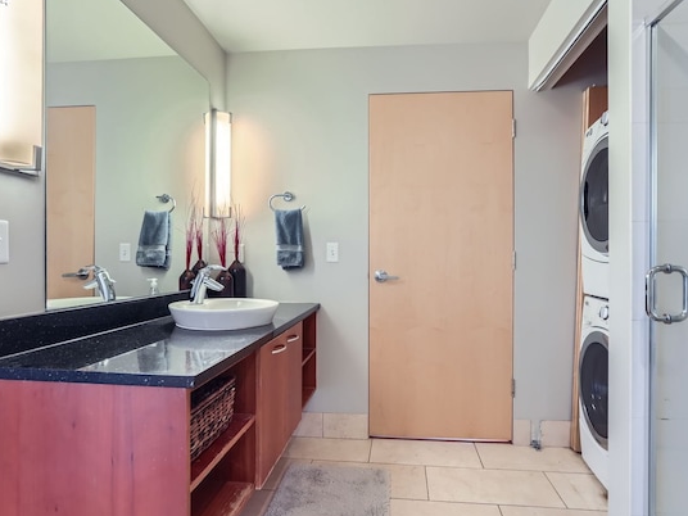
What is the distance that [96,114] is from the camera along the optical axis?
1440mm

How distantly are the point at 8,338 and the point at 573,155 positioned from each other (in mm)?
2554

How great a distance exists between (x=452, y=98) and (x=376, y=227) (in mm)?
866

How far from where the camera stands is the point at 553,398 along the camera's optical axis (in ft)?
7.05

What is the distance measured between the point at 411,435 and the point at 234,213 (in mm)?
1692

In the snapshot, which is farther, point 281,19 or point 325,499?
point 281,19

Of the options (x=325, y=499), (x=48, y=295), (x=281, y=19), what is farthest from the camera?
(x=281, y=19)

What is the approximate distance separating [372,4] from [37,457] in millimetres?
2148

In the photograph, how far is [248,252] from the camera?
238 centimetres

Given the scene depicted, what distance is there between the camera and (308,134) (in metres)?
2.33

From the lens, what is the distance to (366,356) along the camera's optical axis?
7.49ft

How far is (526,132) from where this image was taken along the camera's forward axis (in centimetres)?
217

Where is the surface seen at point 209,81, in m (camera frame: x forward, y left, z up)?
(2.22, 0.75, 0.99)

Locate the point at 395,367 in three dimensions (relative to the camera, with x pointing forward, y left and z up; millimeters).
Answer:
(2263, -310, -647)

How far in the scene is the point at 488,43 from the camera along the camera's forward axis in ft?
7.20

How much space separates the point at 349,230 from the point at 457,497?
1.45 metres

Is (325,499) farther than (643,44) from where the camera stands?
Yes

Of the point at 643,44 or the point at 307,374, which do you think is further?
the point at 307,374

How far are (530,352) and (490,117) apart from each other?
137 centimetres

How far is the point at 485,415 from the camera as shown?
220cm

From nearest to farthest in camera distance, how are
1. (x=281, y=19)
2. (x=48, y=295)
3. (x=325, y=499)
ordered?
(x=48, y=295) < (x=325, y=499) < (x=281, y=19)

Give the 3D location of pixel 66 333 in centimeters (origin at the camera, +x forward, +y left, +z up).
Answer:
(126, 87, -24)

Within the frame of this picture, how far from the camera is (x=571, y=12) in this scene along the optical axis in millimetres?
1662
